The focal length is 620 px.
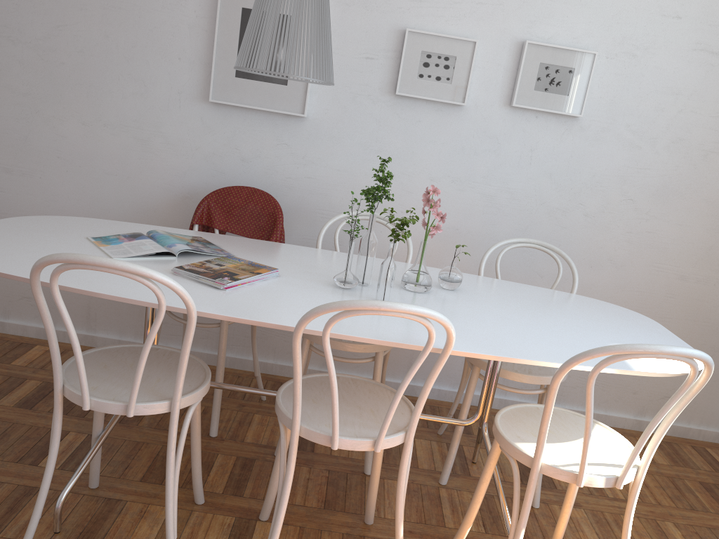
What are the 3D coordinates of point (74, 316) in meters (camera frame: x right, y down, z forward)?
(-1.40, 0.18, 3.06)

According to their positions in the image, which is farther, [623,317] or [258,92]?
[258,92]

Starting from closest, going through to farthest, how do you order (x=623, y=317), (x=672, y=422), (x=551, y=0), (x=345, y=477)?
(x=672, y=422), (x=623, y=317), (x=345, y=477), (x=551, y=0)

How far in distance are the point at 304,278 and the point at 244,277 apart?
0.24 metres

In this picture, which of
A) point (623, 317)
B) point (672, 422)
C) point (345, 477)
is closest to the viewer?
point (672, 422)

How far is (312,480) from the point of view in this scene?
2.27 meters

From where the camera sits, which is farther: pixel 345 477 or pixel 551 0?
pixel 551 0

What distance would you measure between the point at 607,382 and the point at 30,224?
2628 millimetres

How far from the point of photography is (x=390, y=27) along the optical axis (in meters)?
2.69

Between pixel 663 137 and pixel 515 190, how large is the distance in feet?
2.25

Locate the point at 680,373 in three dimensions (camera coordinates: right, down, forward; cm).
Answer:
(86, 25, 168)

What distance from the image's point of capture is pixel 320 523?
2045mm

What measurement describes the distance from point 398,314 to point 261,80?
67.3 inches

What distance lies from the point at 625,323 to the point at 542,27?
1373 mm

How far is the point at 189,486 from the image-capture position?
2.13 meters

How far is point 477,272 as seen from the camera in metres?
2.96

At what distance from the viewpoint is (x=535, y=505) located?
232cm

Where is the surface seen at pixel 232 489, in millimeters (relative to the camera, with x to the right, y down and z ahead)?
(-439, 721, 2147)

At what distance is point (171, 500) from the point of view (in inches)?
65.2

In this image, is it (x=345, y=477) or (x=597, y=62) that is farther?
(x=597, y=62)

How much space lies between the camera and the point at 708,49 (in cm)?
268

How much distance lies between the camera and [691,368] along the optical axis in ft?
4.76

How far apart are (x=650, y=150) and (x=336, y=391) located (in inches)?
81.1
